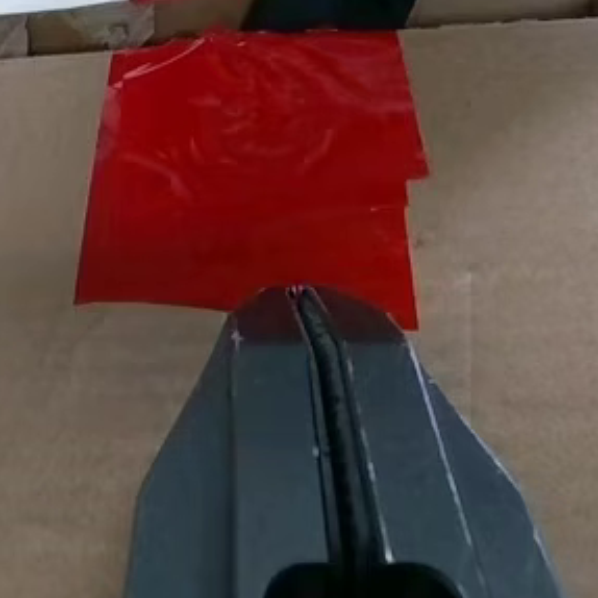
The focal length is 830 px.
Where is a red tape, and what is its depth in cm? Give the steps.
Location: (259, 157)
Edge pixels: (96, 158), (404, 181)
Apparent span = √((404 - 96)² + (181 - 158)²) = 309 px
Actual span ≈ 4.6 cm
Distance = focal length × actual span / apparent span = 830 × 4.6 / 309 = 12.4 cm
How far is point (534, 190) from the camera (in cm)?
11.5
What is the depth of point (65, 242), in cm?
11.7
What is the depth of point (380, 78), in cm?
13.1
